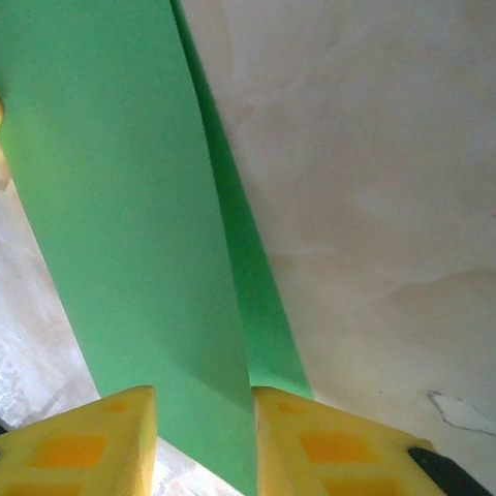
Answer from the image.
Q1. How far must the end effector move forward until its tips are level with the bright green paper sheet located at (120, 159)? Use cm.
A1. The approach depth from the fingertips to the bright green paper sheet is about 3.3 centimetres.

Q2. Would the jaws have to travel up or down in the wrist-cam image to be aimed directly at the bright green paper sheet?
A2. Aiming the end effector at the bright green paper sheet requires, in the camera image, a move up.

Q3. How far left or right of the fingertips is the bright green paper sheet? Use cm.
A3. Measured left/right from the fingertips, the bright green paper sheet sits 2.1 centimetres to the left.

